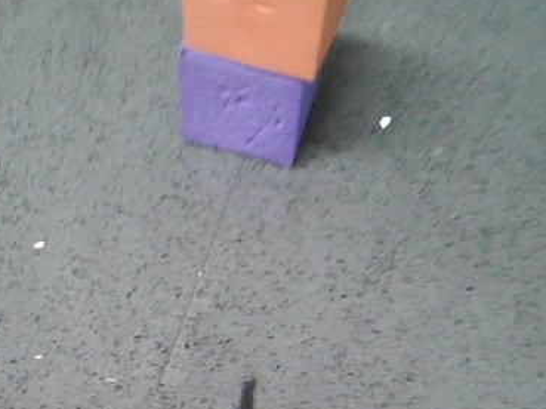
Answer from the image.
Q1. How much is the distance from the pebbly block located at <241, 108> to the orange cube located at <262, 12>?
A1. 5.7 cm

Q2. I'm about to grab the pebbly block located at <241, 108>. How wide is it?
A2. 6.1 cm

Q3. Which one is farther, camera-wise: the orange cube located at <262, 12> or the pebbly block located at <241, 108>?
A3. the pebbly block

